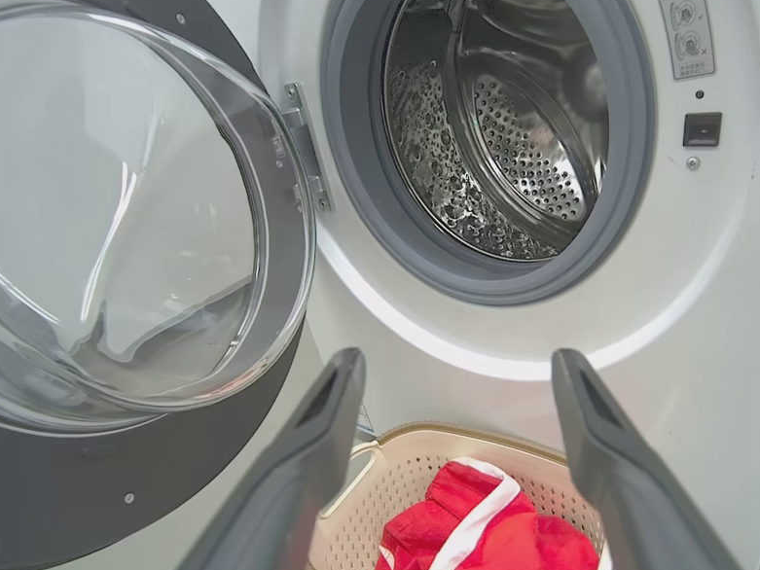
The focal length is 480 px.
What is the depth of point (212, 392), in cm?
34.6
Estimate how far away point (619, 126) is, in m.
0.313
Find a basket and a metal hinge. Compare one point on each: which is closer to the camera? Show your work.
Basket: pixel (416, 447), depth ≈ 57.8 cm
Metal hinge: pixel (295, 109), depth ≈ 45.0 cm
Comparison: 45.0 < 57.8
Closer to the camera: metal hinge
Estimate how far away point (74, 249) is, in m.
0.279
